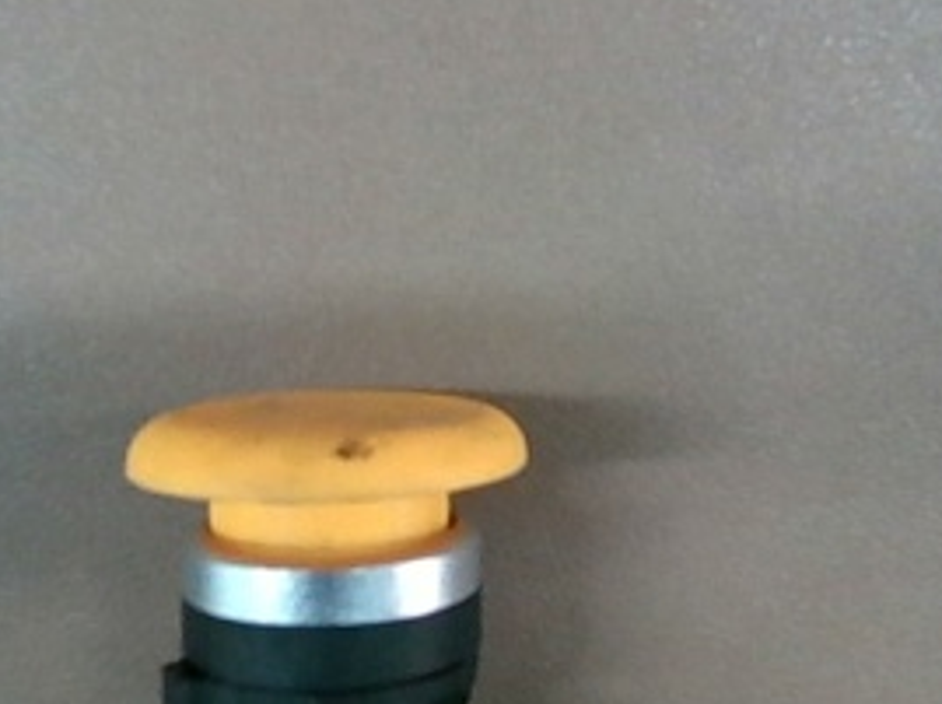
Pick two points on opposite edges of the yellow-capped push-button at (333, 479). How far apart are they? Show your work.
True span ≈ 3.4 cm
Edges: (134, 479), (495, 479)
Span in the image = 495 - 134 = 361 px
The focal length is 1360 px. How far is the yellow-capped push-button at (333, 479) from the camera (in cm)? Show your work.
Depth = focal length · true span / span in the image = 1360 · 3.4 / 361 = 12.8 cm
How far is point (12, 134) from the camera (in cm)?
15.2
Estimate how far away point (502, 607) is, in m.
0.153
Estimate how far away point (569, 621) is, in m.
0.152
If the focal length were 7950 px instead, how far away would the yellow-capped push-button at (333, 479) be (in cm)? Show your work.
Depth = focal length · true span / span in the image = 7950 · 3.4 / 361 = 74.9 cm
